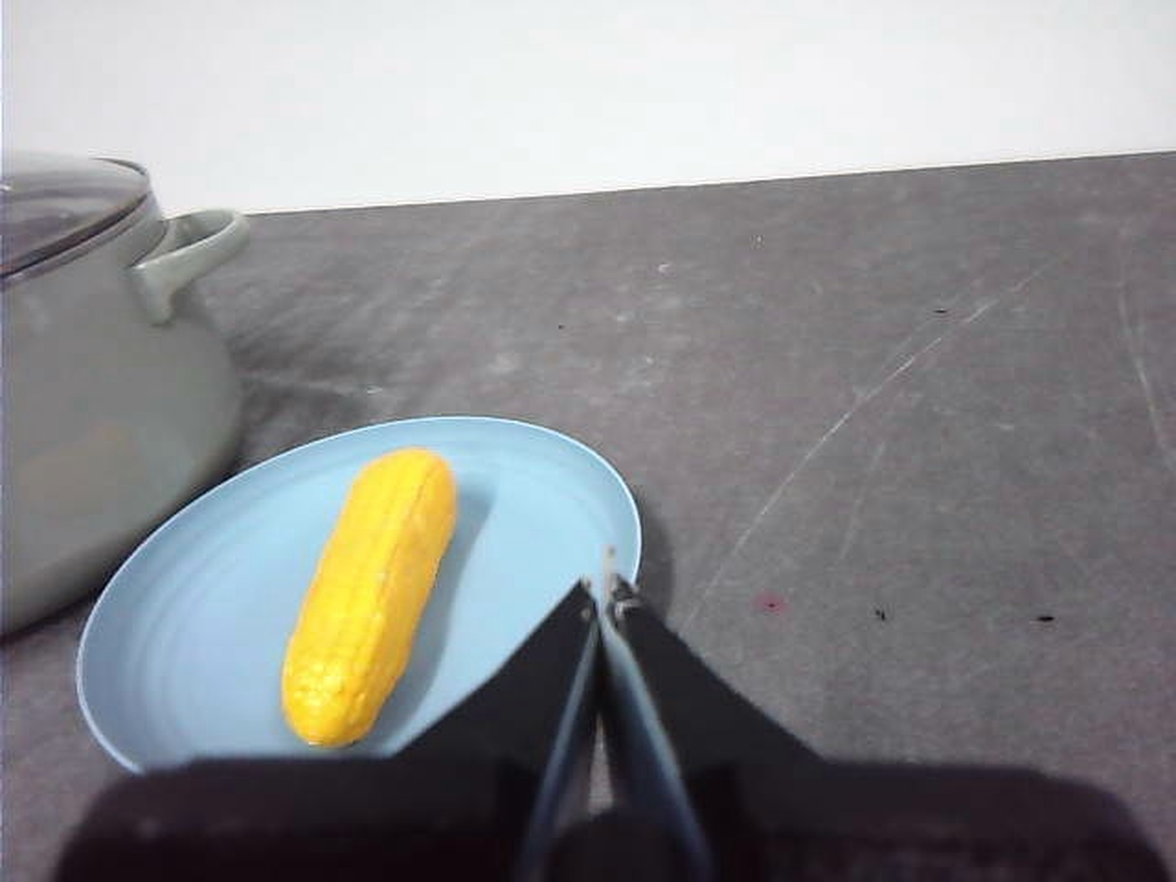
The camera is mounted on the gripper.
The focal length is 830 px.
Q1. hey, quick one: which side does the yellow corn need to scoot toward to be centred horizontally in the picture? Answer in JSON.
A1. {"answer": "right"}

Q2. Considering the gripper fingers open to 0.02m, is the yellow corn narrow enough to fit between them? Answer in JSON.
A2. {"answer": false}

